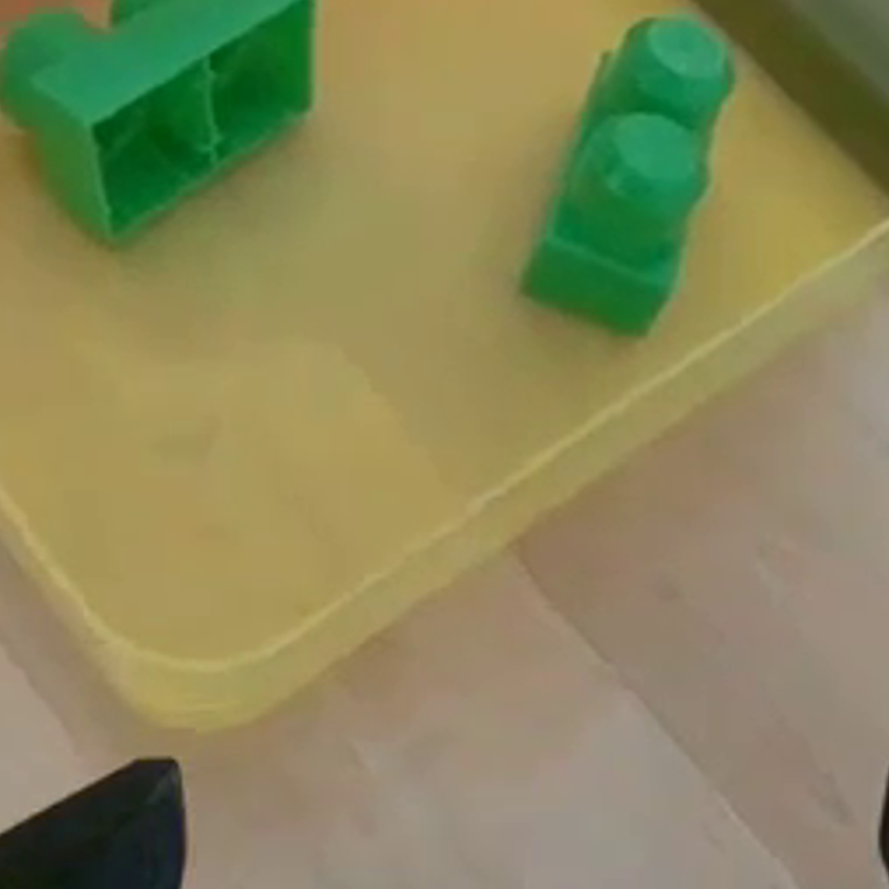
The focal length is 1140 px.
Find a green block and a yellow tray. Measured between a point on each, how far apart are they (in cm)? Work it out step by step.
Green block: at (635, 183), depth ≈ 23.1 cm
Yellow tray: at (260, 411), depth ≈ 23.8 cm
Difference across the image ≈ 9.0 cm
Depth difference = 23.8 − 23.1 = 0.7 cm
Total distance = √(difference across the image² + depth difference²) = √(9.0² + 0.7²) = 9.0 cm
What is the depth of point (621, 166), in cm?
23.1
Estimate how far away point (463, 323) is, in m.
0.256
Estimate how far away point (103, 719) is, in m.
0.208
